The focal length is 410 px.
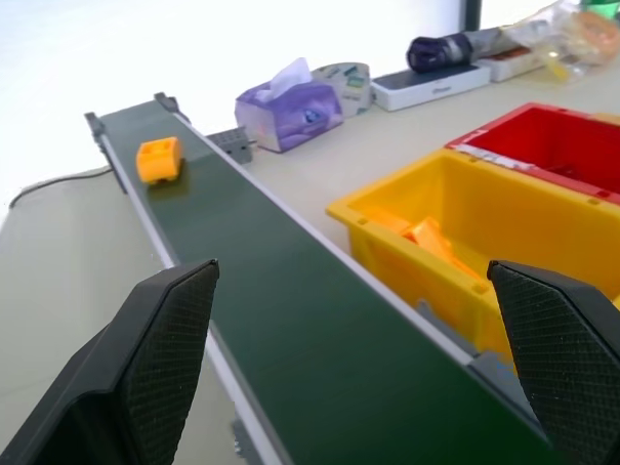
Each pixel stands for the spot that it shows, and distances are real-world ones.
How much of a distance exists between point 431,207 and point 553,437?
0.263m

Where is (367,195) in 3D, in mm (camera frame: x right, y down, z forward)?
(40, -26, 282)

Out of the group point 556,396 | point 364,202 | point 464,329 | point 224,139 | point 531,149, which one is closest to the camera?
point 556,396

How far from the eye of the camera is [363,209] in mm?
282

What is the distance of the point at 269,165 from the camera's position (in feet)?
1.704

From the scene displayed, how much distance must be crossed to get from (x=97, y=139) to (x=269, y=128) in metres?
0.210

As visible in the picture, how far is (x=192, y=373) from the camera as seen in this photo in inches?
3.26

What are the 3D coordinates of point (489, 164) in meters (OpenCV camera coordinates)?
(0.128, -0.049, 0.287)

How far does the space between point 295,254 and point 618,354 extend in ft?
0.615

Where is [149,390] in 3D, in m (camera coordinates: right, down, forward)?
(-0.025, 0.025, 0.063)

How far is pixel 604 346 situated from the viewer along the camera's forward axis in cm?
6.1

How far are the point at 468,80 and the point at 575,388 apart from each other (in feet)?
2.098

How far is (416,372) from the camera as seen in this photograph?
15.6 cm

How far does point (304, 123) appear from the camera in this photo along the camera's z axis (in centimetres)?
53.9

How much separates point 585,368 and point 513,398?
0.087 metres

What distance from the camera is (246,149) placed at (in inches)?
20.81

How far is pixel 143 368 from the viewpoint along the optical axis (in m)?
0.062

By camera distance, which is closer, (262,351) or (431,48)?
(262,351)

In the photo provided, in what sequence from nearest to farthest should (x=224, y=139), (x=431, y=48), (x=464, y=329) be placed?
(x=464, y=329) → (x=224, y=139) → (x=431, y=48)

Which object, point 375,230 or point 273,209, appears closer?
point 375,230

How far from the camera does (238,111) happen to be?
0.560 metres

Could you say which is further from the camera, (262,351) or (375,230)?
(375,230)

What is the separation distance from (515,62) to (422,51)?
0.485 ft
